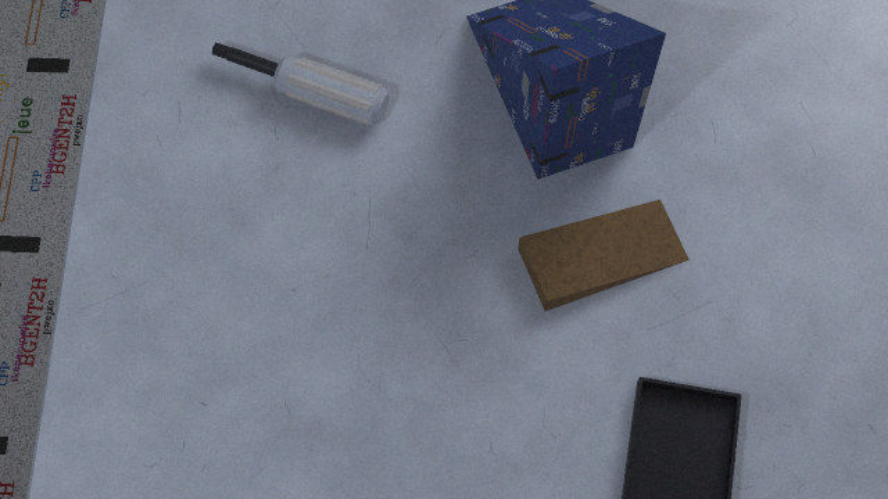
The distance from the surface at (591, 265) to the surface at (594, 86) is 0.107 m.
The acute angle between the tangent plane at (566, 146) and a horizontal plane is 90°.
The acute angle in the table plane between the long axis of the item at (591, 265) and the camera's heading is 69°.
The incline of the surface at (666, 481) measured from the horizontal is 0°.
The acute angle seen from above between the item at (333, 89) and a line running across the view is 22°.
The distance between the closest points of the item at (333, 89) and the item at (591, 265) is 0.111 m.
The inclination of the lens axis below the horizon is 67°.
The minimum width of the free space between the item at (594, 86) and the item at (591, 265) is 0.036 m.
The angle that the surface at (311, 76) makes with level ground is 8°.
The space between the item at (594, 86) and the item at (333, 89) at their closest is 0.065 m.
